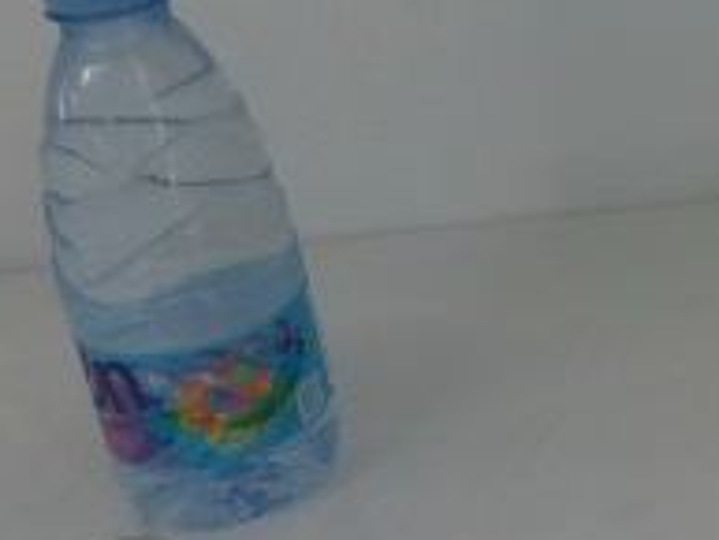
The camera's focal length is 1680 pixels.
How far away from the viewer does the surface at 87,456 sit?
~53.1 centimeters
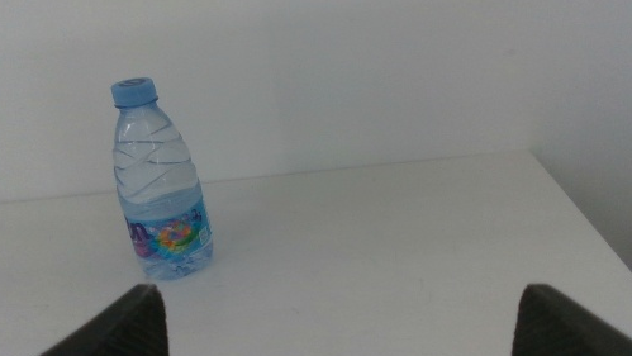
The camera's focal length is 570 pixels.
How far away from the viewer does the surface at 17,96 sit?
~61.9 centimeters
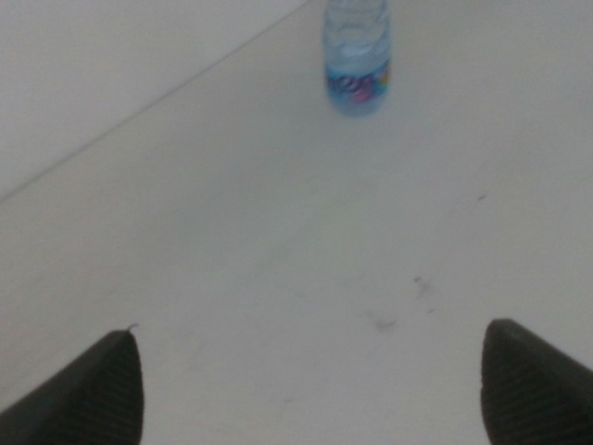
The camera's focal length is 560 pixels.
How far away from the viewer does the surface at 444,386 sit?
~42.2 centimeters
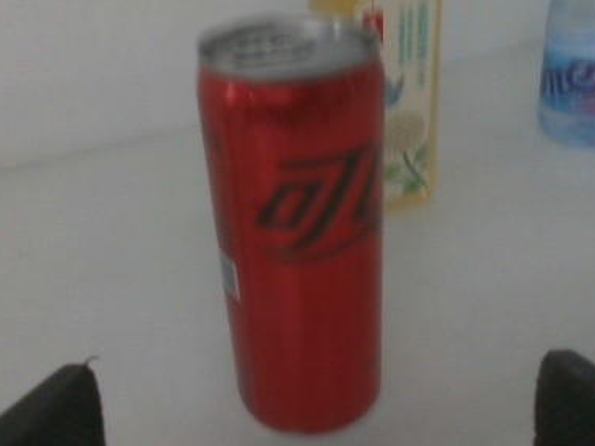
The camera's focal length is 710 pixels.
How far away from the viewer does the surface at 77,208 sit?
~43.7 centimeters
